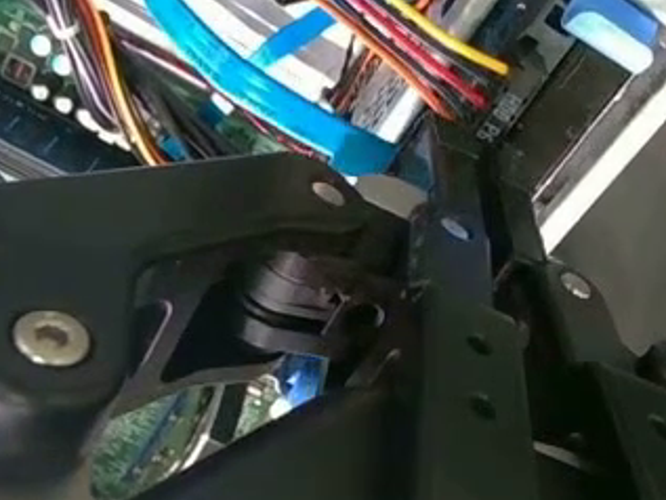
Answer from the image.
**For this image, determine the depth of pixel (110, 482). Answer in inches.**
17.2

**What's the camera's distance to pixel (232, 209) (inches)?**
4.1

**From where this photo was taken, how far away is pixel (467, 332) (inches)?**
3.7

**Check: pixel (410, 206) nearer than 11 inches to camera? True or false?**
true

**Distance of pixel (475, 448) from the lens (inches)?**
3.1

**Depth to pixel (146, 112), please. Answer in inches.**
10.5

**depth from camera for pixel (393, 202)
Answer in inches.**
5.1

